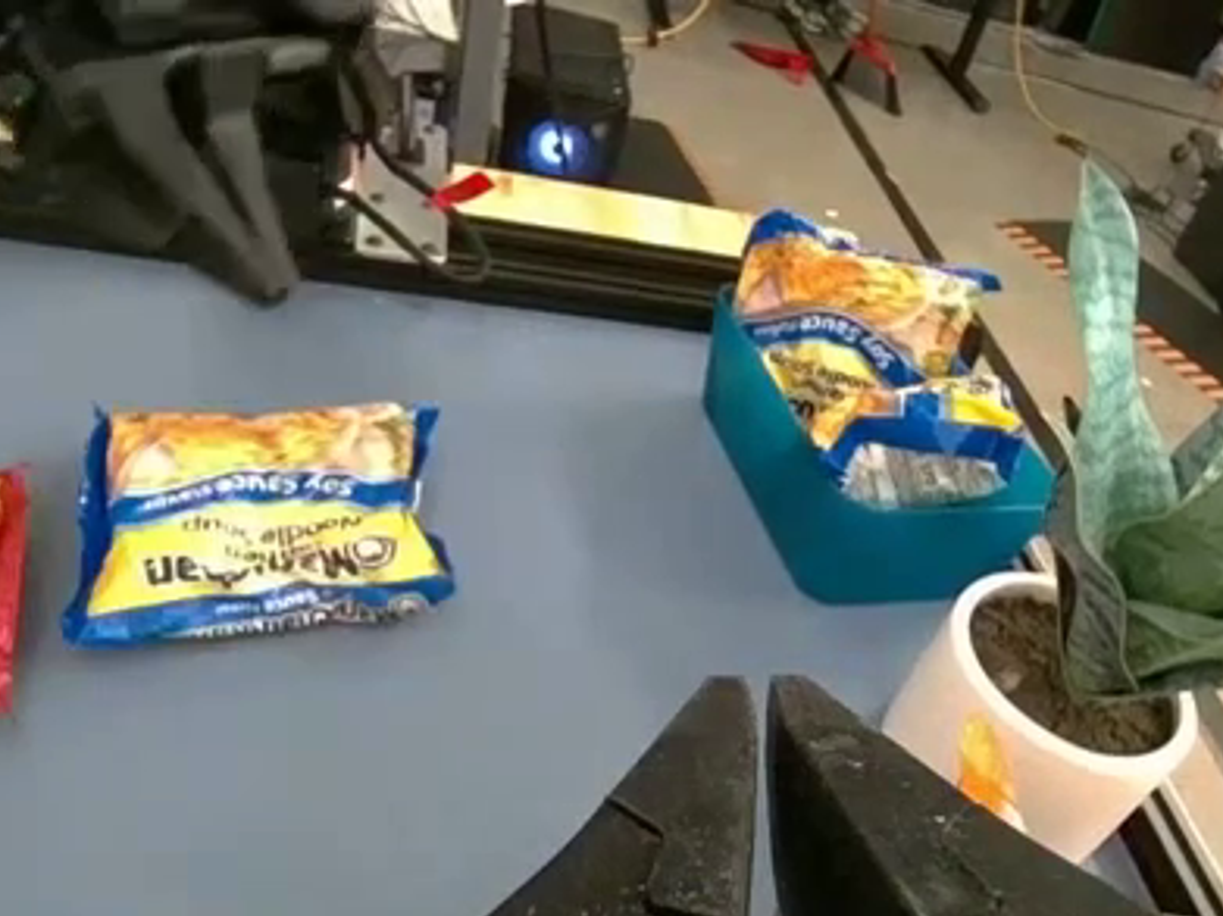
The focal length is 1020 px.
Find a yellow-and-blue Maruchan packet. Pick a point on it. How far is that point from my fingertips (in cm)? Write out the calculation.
Where the fingertips would meet: at (784, 731), depth ~ 10.9 cm
Yellow-and-blue Maruchan packet: at (258, 520), depth ~ 38.8 cm
Ahead = object depth - fingertip depth = 38.8 - 10.9 = 27.9 cm
Right of the fingertips ~ -17.3 cm
Down from the fingertips ~ -3.3 cm
Distance = sqrt(ahead**2 + right**2 + down**2) = sqrt(27.9**2 + (-17.3)**2 + (-3.3)**2) = 33.0 cm
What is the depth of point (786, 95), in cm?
365.2
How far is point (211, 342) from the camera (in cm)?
50.6
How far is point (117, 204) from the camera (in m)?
0.31
